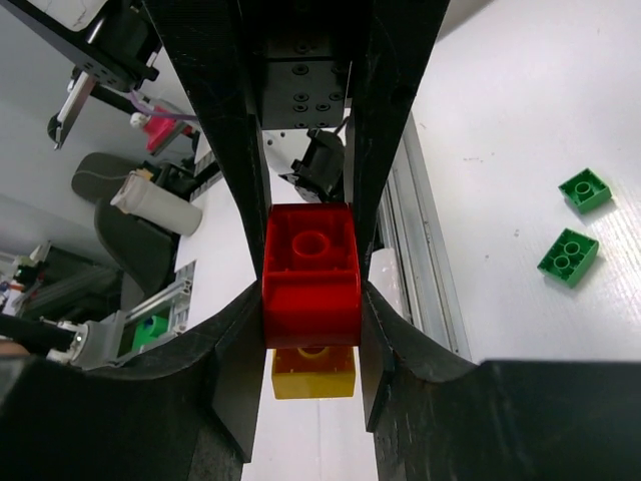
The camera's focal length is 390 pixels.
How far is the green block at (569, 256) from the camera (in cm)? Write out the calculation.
Physical size ≈ 4.6 cm
Edge pixels: (555, 277), (584, 237)
Size in pixels = √((584 − 555)² + (277 − 237)²) = 49 px
Depth = focal length × physical size / size in pixels = 390 × 4.6 / 49 = 36.6 cm
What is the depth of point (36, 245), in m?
2.516
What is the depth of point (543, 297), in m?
0.386
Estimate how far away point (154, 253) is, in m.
2.093
